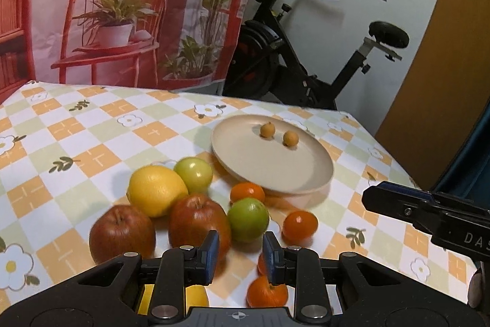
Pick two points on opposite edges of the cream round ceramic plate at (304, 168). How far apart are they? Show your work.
Actual span ≈ 19.2 cm
Edge pixels: (212, 131), (332, 177)
Span in pixels = √((332 − 212)² + (177 − 131)²) = 129 px
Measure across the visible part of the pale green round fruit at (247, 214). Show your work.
Actual span ≈ 4.3 cm
Edge pixels: (244, 198), (253, 240)
Span in pixels = √((253 − 244)² + (240 − 198)²) = 43 px
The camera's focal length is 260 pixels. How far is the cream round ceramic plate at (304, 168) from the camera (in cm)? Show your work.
Depth = focal length × actual span / span in pixels = 260 × 19.2 / 129 = 38.7 cm
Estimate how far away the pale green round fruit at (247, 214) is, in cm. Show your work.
Depth = focal length × actual span / span in pixels = 260 × 4.3 / 43 = 26.0 cm
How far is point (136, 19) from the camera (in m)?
0.744
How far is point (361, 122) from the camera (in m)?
1.380
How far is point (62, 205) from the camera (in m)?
0.241
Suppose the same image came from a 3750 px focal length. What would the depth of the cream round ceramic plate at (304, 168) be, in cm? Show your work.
Depth = focal length × actual span / span in pixels = 3750 × 19.2 / 129 = 558.1 cm
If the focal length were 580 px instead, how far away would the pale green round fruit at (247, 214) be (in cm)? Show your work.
Depth = focal length × actual span / span in pixels = 580 × 4.3 / 43 = 58.0 cm
